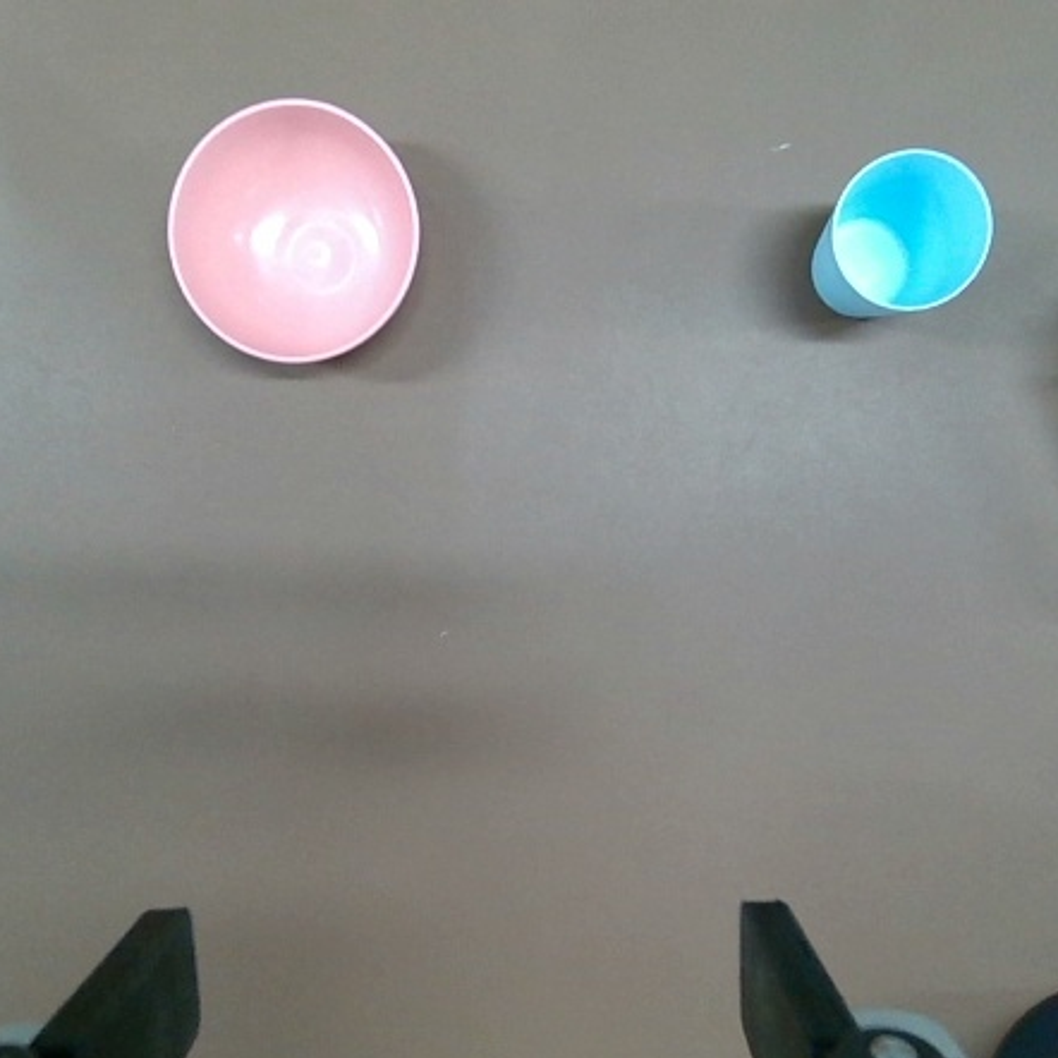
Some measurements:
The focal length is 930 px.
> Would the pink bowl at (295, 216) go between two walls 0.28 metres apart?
Yes.
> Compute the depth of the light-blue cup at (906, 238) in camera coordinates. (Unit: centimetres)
About 50.7 centimetres.
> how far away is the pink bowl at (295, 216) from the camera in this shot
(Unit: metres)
About 0.523 metres.
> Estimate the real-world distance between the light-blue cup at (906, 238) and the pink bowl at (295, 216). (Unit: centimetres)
About 34.1 centimetres.
